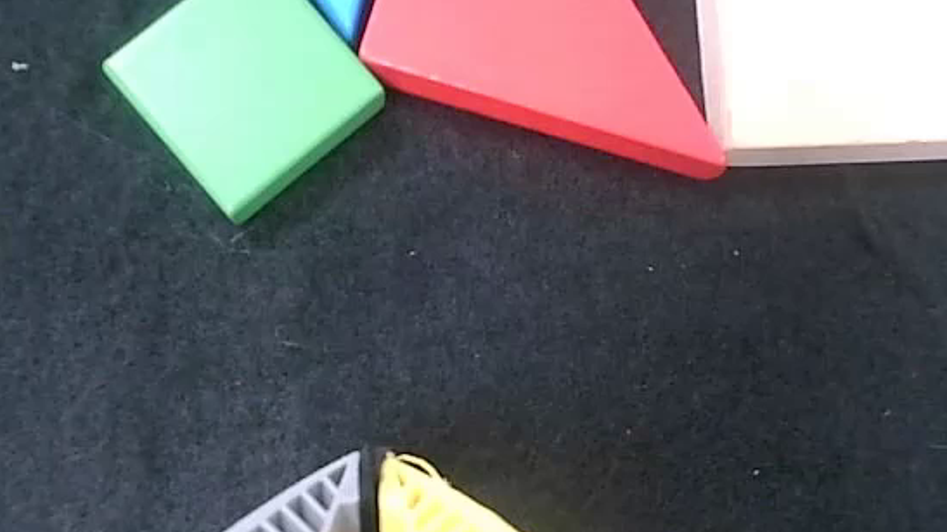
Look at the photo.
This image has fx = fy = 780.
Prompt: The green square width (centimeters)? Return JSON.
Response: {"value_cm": 3.4}

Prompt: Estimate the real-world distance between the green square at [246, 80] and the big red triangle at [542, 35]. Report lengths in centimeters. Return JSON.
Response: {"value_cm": 5.1}

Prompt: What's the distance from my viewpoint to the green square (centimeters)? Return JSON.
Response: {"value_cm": 13.1}

